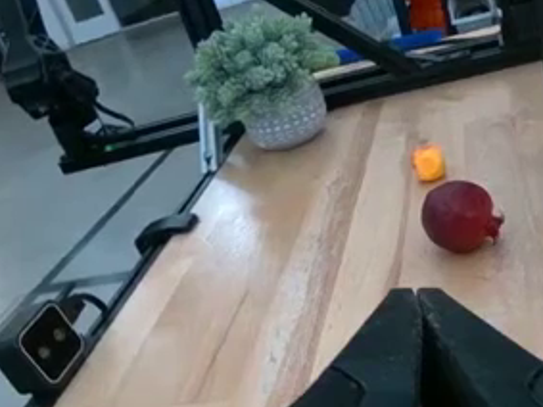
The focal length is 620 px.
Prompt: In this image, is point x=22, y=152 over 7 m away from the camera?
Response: No

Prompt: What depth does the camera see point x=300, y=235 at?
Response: About 0.51 m

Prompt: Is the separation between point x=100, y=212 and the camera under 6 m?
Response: Yes

